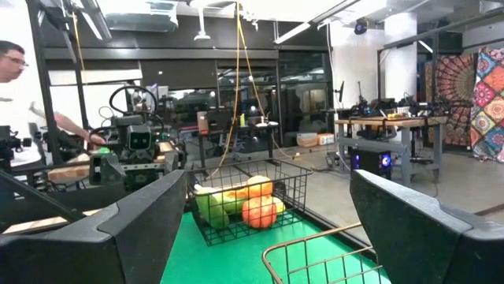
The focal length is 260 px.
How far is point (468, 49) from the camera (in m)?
4.438
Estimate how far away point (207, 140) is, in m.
4.466
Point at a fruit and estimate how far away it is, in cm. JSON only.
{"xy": [260, 207], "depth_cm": 58.4}
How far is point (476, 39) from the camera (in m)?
4.321
